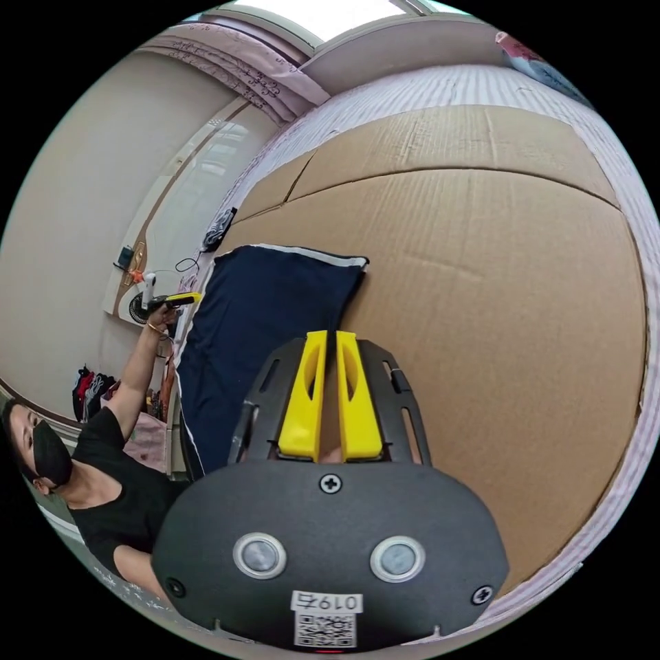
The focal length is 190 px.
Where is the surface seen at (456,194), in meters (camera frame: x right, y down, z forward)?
(0.177, -0.196, 0.191)

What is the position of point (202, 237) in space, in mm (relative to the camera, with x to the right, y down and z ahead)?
(-1131, -873, 1359)

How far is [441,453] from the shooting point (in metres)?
0.149

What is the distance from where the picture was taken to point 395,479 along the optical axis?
45 millimetres

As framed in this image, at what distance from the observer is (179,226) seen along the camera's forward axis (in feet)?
3.911

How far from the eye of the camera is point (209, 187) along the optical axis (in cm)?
123.3

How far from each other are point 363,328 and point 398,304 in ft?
0.172

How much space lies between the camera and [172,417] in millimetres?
1234

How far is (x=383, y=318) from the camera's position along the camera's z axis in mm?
226

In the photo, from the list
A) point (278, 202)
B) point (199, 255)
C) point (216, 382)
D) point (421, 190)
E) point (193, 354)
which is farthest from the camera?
point (199, 255)

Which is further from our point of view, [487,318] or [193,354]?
[193,354]

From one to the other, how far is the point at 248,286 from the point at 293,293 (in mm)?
207

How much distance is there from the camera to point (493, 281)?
6.02 inches

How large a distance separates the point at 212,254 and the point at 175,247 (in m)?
0.621

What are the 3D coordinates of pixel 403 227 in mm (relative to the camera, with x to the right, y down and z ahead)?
(104, -153, 235)

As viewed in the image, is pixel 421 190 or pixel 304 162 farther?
pixel 304 162

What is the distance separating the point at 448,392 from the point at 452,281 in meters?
0.118

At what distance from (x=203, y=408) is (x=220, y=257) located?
602mm

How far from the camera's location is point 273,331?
348 millimetres

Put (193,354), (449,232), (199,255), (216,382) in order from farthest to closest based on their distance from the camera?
(199,255)
(193,354)
(216,382)
(449,232)

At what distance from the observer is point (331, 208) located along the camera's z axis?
0.352 meters

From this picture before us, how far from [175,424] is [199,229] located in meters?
1.738

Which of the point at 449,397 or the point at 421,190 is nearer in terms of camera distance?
the point at 449,397
